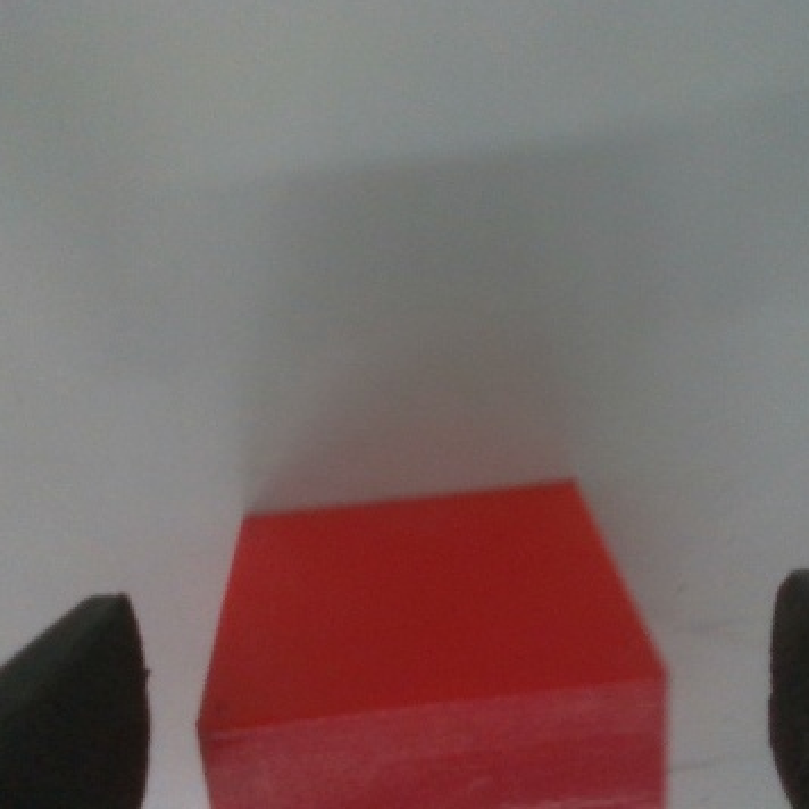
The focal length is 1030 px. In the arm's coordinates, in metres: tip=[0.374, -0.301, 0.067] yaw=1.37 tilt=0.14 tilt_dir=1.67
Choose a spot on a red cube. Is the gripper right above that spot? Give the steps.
Red cube: at (428, 619)
Going straight down, the gripper lands at: (469, 668)
Gap right in the image ≈ -0.004 m
Gap up in the image ≈ 0.005 m
Image right, in the arm's axes = (cos(yaw), sin(yaw)) = (cos(1.37), sin(1.37)) = (0.199, 0.980)
Image up, in the arm's axes = (-sin(yaw), cos(yaw)) = (-0.980, 0.199)
Move = gap right · image right + gap up · image up = -0.004 · (0.199, 0.980) + 0.005 · (-0.980, 0.199) = (-0.006, -0.003) m
Target = tip + move = (0.374, -0.301) + (-0.006, -0.003) = (0.368, -0.304) m
Distance to move = √((-0.006)² + (-0.003)²) = 0.007 m
Lined up (within 0.02 m)? 0.007 < 0.02, so yes
